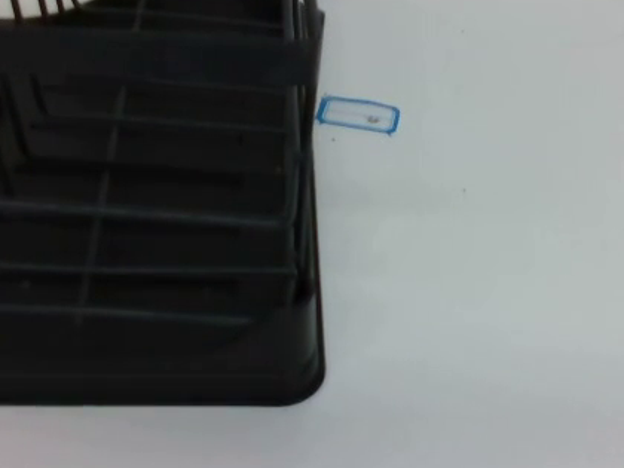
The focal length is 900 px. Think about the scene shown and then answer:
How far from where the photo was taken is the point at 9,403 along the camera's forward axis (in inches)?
11.01

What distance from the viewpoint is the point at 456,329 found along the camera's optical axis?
324 mm

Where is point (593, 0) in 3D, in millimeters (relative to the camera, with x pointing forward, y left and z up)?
(510, -158, 131)

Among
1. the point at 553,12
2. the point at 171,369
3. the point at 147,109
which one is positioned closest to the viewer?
the point at 171,369

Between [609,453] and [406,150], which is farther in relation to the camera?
[406,150]

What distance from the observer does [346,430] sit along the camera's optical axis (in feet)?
0.944

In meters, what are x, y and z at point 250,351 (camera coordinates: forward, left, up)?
(0.283, 0.019, -0.037)

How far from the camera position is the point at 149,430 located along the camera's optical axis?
0.278 metres

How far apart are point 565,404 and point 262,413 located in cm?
10.4

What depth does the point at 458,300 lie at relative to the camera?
33.4cm

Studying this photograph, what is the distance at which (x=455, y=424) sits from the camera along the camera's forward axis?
0.294 metres

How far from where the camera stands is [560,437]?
295mm

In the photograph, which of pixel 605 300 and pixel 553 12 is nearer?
pixel 605 300

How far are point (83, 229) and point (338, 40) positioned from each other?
19.5cm

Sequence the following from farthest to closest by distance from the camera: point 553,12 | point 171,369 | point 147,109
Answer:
point 553,12 → point 147,109 → point 171,369

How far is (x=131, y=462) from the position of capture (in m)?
0.270

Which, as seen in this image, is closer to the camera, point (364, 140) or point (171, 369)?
point (171, 369)

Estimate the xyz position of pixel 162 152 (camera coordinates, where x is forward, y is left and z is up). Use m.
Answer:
(0.357, 0.058, 0.032)

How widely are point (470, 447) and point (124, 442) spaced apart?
0.109m

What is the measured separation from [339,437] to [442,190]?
0.438ft

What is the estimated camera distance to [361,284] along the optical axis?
1.097ft

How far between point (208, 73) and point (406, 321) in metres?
0.147

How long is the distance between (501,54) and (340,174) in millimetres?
134
